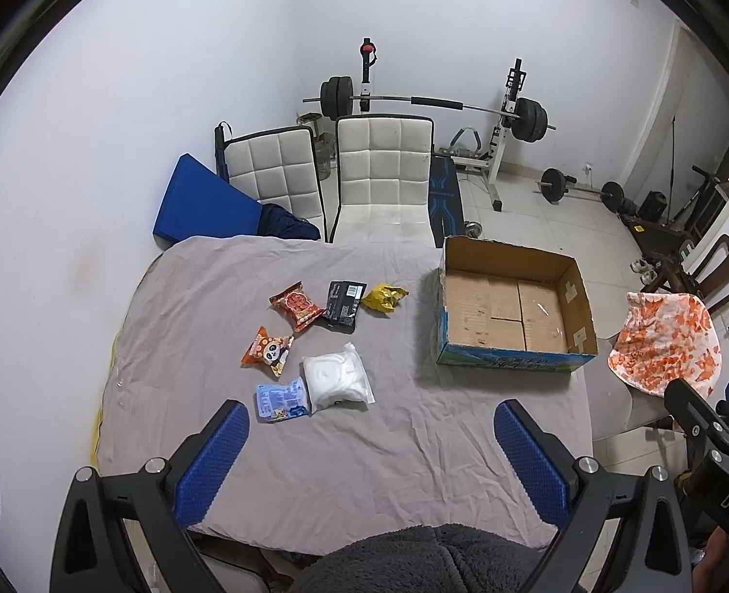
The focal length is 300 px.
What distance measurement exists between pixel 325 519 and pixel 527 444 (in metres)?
0.49

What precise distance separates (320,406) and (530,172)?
106.37 inches

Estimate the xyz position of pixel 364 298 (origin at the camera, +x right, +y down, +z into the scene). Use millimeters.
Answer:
(1, 5, 648)

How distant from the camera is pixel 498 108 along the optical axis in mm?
1797

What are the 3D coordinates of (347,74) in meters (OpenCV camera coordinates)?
(-0.130, -1.582, 1.695)

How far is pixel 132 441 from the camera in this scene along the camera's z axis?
1.506 ft

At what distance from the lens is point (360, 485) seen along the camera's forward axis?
0.45m

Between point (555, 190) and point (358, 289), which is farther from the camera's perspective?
point (555, 190)

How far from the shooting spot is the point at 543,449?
0.07 m

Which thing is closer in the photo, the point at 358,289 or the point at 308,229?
the point at 358,289

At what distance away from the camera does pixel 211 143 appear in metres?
0.95

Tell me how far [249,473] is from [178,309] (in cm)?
43.9

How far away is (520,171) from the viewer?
225.8 centimetres

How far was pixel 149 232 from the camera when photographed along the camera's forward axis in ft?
2.35

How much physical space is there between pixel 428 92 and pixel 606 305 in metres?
1.94

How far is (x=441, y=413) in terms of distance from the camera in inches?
20.46

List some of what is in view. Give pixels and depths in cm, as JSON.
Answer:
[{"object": "light blue packet", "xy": [283, 400], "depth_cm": 51.2}, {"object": "yellow packet", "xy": [385, 296], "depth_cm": 62.1}, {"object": "grey cloth-covered table", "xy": [321, 460], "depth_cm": 47.4}, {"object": "red packet", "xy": [297, 306], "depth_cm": 63.8}, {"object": "empty cardboard box", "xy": [515, 261], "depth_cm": 63.9}, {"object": "black packet", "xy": [343, 306], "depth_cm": 64.8}]
